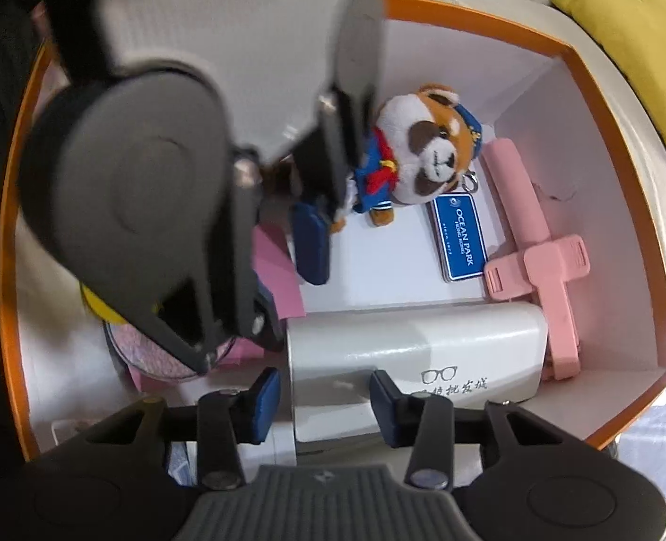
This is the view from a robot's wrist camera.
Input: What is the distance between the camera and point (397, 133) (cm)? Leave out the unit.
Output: 17.3
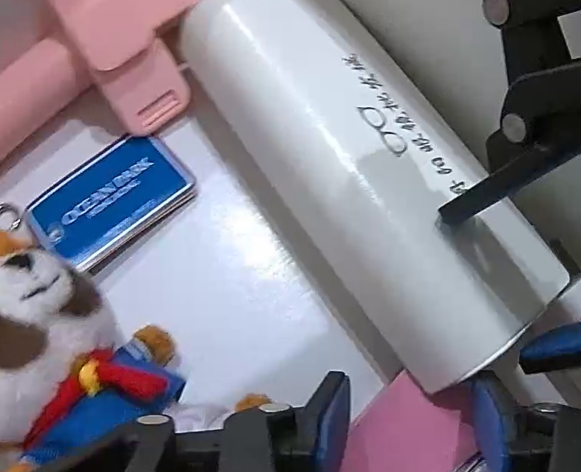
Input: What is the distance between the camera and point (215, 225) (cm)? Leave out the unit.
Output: 20.6
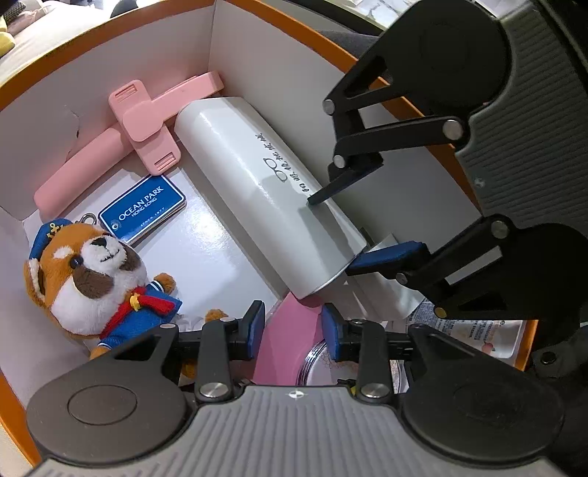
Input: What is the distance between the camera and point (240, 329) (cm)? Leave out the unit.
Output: 10.3
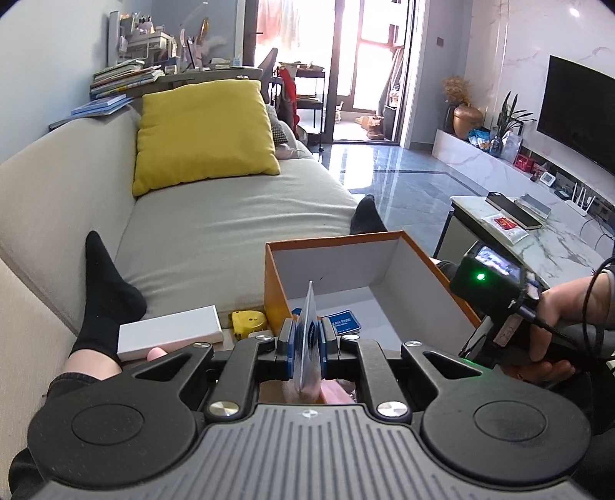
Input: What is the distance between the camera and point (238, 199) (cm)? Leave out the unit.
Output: 67.5
